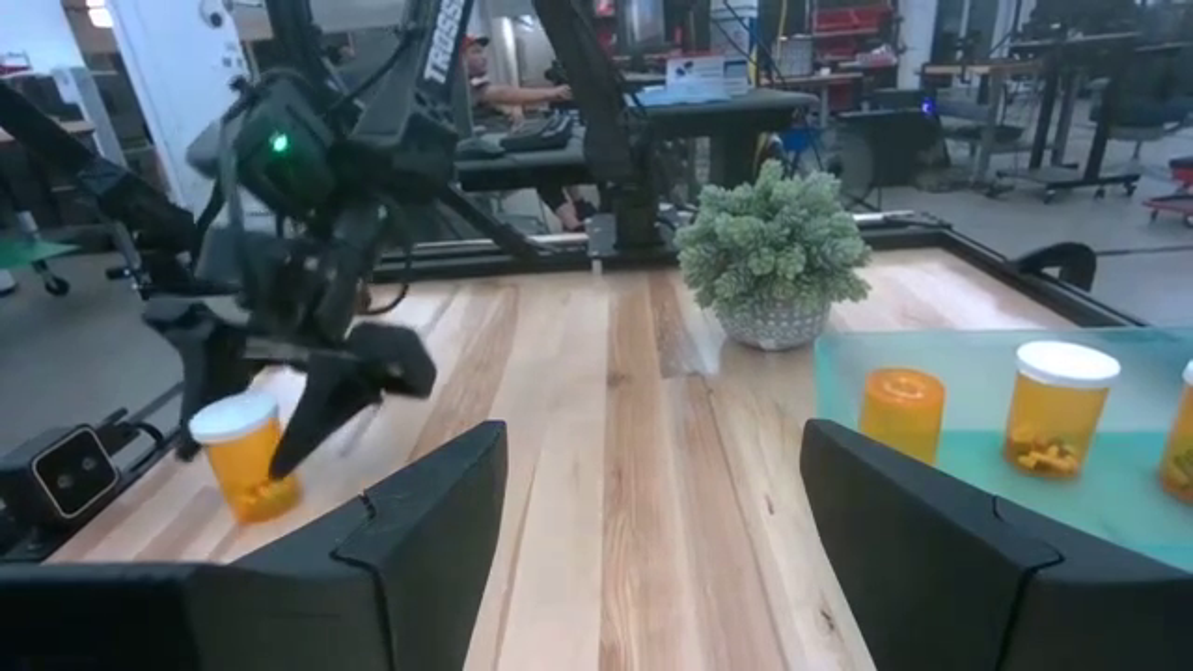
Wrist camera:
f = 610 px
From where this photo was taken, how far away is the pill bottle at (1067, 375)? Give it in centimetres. The depth is 31.8 centimetres.
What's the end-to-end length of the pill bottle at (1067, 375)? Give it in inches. Around 3.0 inches long.
